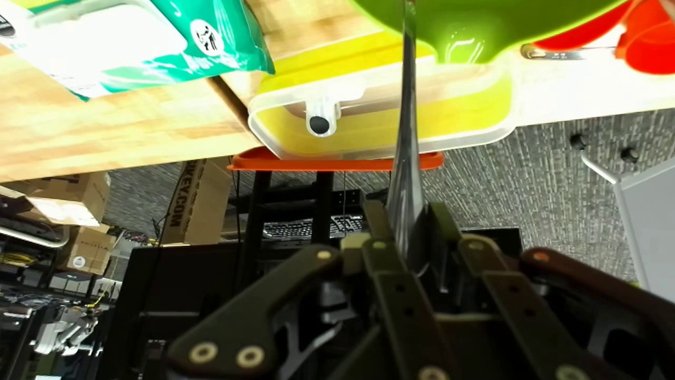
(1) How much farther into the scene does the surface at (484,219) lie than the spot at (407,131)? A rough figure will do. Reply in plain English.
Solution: The surface at (484,219) sits 3.01 m further back.
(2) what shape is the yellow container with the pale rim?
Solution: a rectangle with rounded corners
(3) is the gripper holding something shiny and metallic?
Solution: yes, it is
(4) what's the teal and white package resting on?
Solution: the teal and white package is on the wooden tabletop.
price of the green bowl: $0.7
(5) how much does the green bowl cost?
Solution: the green bowl costs $0.7.
